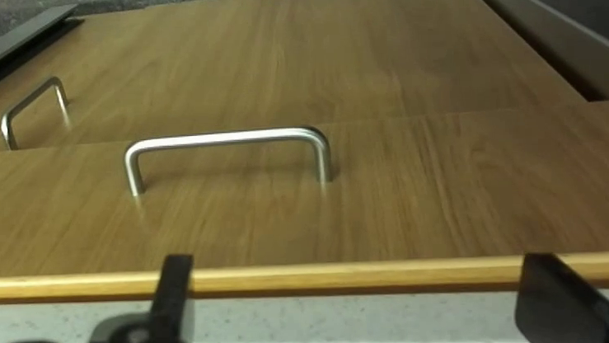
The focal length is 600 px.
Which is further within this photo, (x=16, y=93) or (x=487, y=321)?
(x=16, y=93)

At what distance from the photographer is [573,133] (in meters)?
0.344

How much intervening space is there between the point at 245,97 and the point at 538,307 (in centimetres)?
38.6

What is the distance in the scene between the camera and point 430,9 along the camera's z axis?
70.7 cm

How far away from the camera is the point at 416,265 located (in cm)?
25.1

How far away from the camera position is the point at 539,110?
0.375 meters

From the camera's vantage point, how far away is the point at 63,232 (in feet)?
0.987

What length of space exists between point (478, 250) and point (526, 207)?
4.2 cm

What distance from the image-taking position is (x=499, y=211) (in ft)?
0.927

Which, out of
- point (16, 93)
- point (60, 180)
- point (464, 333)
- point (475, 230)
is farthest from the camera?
point (16, 93)

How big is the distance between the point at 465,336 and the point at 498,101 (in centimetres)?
25.3

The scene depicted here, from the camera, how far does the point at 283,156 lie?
0.355m

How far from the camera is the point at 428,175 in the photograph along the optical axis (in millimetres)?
318

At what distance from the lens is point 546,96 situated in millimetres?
439

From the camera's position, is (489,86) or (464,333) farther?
(489,86)

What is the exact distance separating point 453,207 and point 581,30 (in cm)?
24.8

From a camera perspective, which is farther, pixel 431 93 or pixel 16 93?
pixel 16 93

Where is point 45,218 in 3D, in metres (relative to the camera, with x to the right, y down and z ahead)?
(-0.141, 0.025, 0.315)

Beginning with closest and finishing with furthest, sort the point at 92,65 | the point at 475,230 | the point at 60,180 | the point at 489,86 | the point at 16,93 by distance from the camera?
1. the point at 475,230
2. the point at 60,180
3. the point at 489,86
4. the point at 16,93
5. the point at 92,65

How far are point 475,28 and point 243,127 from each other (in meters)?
0.282

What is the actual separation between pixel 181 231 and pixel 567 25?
350 mm

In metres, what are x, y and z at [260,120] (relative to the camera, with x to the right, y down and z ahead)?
(-0.034, -0.038, 0.461)

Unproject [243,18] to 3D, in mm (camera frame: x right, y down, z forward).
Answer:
(-80, -198, 790)
